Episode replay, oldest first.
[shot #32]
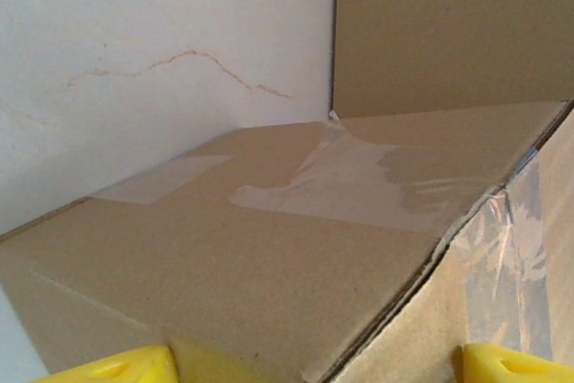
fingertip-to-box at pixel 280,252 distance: 2.5 centimetres
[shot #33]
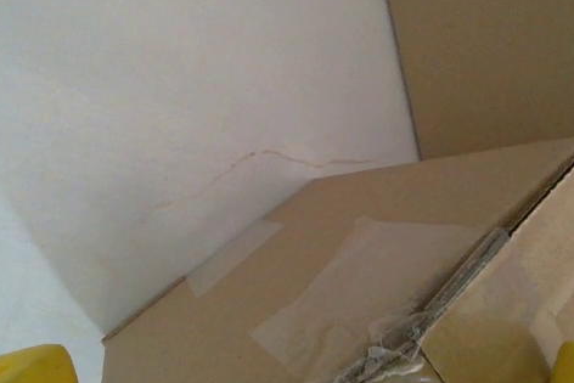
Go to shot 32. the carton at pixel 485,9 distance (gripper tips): 21.0 centimetres
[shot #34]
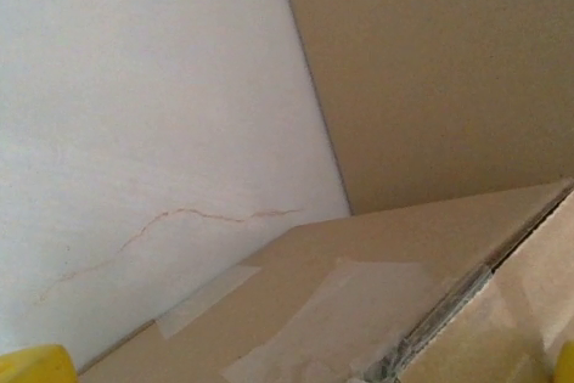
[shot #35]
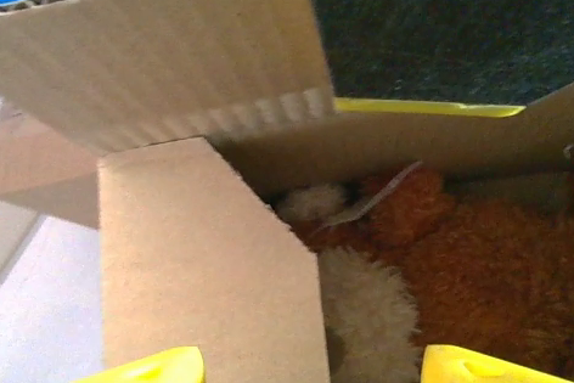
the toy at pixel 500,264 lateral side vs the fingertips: Right
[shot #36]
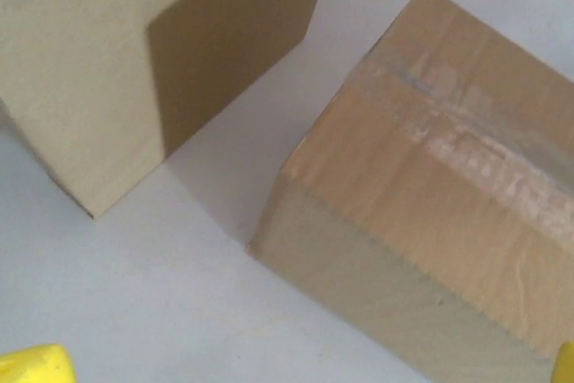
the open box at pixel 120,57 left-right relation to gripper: Left
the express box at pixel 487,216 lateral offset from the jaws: 7.6 centimetres right
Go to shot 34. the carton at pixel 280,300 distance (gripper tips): 5.2 centimetres
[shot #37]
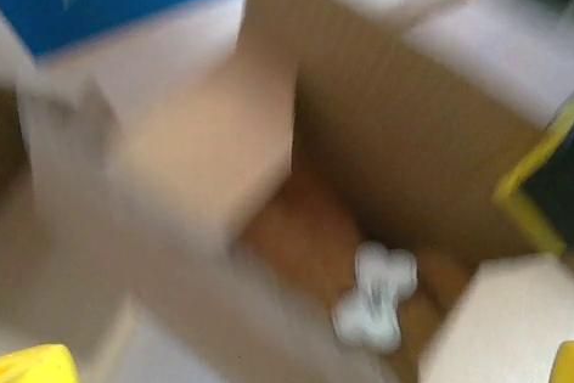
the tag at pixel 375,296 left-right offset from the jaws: 3.7 centimetres right
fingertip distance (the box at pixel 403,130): 15.8 centimetres
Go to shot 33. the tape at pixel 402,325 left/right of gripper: Right
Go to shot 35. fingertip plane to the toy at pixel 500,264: 10.5 centimetres
